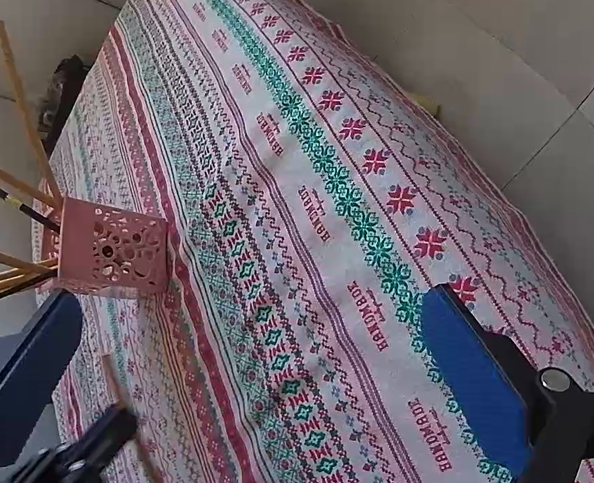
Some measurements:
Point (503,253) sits 18.9 cm from the camera.
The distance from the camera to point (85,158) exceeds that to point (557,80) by 12.9 cm.
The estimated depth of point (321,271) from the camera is 24.4 cm.
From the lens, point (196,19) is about 39.5 cm away.
